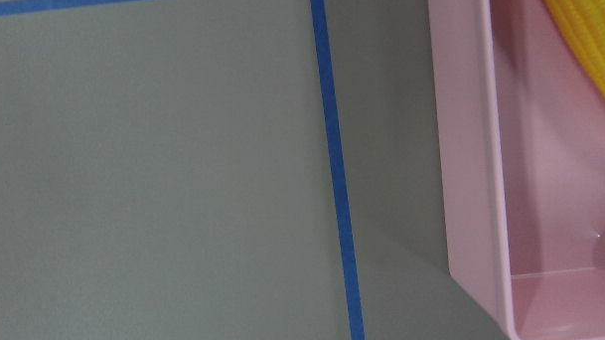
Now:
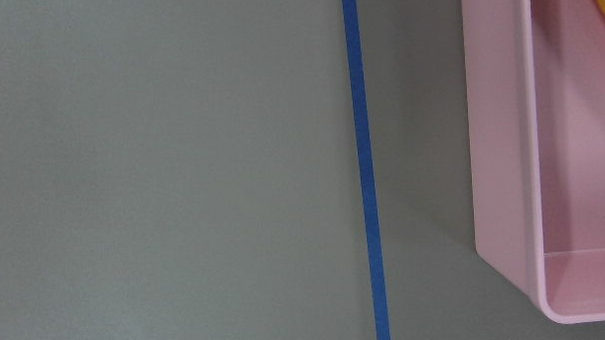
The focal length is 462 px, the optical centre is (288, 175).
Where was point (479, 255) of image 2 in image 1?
[452, 277]
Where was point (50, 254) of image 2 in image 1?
[24, 285]
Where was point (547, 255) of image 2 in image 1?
[516, 276]
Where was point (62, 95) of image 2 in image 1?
[34, 126]
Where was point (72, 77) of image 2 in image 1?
[44, 107]
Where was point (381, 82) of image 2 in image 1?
[354, 109]
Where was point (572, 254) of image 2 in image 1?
[543, 275]
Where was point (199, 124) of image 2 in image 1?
[173, 153]
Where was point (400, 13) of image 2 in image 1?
[371, 42]
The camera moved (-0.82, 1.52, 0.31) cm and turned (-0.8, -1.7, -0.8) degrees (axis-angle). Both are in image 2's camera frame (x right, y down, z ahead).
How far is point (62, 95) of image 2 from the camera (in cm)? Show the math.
Match in image 1: (34, 126)
Lens distortion: small
Without the rotation = (34, 126) rotated by (0.8, 1.7, 0.8) degrees = (52, 117)
Disparity in y = 117 − 95 = 22 px
Pixels from centre = 117 − 175 = -58 px
Depth = (focal length × move down − pixels from centre × move ahead) ÷ disparity = (462 × 1.52 − (-58) × 0.31) ÷ 22 = (702.24 − (-17.98)) ÷ 22 = 720.22 ÷ 22 = 32.7 cm
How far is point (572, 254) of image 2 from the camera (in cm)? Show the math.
Match in image 1: (543, 275)
Lens distortion: small
Without the rotation = (543, 275) rotated by (0.8, 1.7, 0.8) degrees = (559, 274)
Disparity in y = 274 − 254 = 20 px
Pixels from centre = 274 − 175 = 99 px
Depth = (focal length × move down − pixels from centre × move ahead) ÷ disparity = (462 × 1.52 − 99 × 0.31) ÷ 20 = (702.24 − 30.69) ÷ 20 = 671.55 ÷ 20 = 33.6 cm
